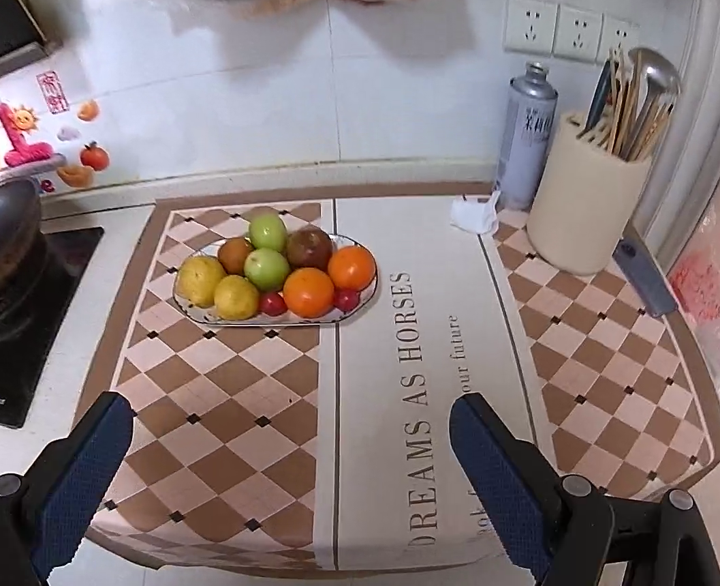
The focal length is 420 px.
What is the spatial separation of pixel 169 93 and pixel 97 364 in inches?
16.76

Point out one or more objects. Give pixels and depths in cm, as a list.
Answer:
- white oval plate [191, 310]: 51.8 cm
- spray can [528, 138]: 57.4 cm
- white scrap [477, 214]: 65.4 cm
- cream utensil holder [589, 199]: 49.5 cm

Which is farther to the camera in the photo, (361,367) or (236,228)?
(236,228)

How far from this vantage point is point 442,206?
2.239 ft

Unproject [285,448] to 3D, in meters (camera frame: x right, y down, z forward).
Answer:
(-0.076, 0.168, 0.426)

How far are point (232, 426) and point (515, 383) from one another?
0.34m

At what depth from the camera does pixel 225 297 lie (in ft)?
1.60

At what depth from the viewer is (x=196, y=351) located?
50.2cm

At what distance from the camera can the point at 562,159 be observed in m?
0.50

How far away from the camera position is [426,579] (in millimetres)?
933

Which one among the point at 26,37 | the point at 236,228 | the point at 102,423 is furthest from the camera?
the point at 236,228

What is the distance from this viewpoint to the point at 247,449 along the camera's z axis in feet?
1.39

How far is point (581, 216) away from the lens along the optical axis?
0.52m

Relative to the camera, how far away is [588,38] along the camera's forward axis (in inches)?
20.10

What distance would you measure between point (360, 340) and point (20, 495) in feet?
1.52

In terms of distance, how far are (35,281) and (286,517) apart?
50.7 centimetres

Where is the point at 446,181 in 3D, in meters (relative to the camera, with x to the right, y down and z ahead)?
(0.159, -0.196, 0.724)

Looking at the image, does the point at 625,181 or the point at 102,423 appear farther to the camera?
the point at 625,181
